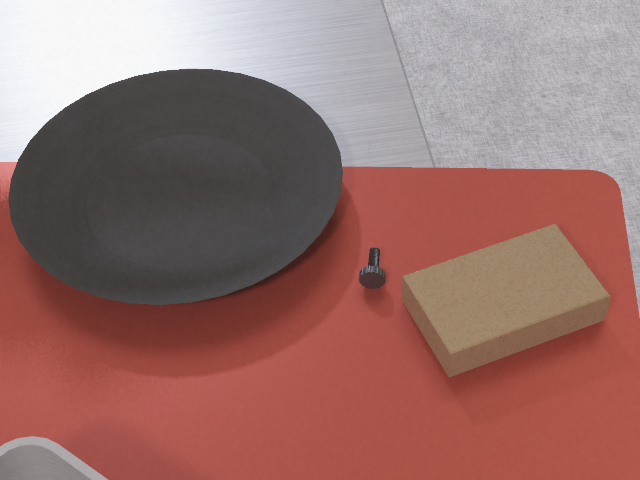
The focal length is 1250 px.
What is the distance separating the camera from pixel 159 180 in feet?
2.409

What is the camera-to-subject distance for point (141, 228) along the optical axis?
2.325 ft

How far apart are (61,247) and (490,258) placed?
0.767ft

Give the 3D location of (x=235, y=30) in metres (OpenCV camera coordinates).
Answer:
(-0.057, -0.140, 0.837)

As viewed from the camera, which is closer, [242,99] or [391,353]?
[391,353]

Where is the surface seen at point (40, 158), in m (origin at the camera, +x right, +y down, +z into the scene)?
(-0.163, -0.048, 0.730)

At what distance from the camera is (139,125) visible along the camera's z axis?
0.761 m

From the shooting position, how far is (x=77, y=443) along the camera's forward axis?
0.617 metres

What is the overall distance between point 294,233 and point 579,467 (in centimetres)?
19.9

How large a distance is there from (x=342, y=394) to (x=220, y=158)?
0.605 feet

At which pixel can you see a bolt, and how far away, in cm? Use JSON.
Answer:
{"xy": [373, 271], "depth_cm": 66.7}

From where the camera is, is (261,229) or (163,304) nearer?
(163,304)

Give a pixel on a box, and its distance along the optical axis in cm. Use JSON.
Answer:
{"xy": [504, 299], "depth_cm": 64.2}

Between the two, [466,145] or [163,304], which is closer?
[163,304]

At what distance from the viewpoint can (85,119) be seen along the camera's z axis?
75.4cm

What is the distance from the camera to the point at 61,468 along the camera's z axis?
1.753 ft

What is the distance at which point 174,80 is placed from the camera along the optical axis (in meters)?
0.771

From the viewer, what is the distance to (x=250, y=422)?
2.040 feet

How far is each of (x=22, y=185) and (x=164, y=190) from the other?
0.264ft
